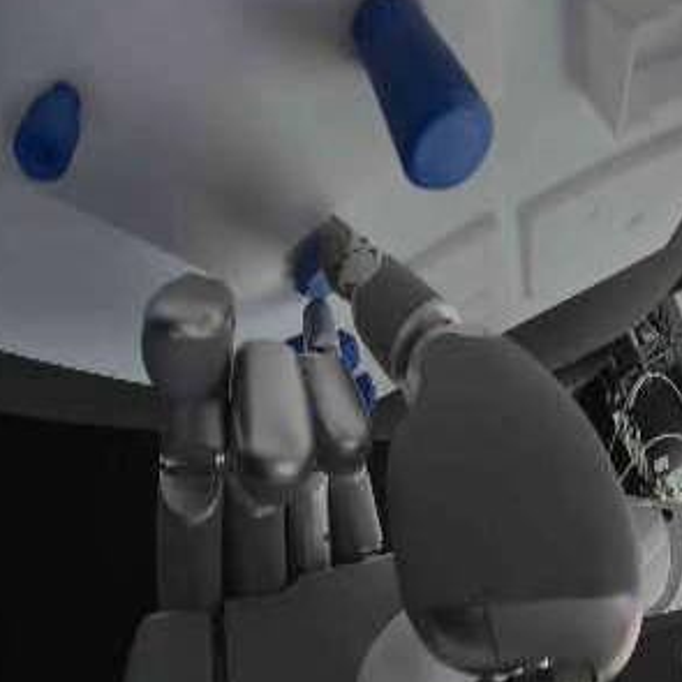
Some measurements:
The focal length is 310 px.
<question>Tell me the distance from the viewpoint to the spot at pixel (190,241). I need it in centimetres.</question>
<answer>10.4 centimeters</answer>
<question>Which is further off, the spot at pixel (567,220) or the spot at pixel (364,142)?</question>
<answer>The spot at pixel (567,220)</answer>
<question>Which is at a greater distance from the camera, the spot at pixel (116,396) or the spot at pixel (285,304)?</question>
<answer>The spot at pixel (116,396)</answer>
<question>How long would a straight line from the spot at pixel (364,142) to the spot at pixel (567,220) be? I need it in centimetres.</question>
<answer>12.1 centimeters</answer>
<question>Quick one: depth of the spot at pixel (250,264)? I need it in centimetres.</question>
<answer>12.7 centimeters</answer>
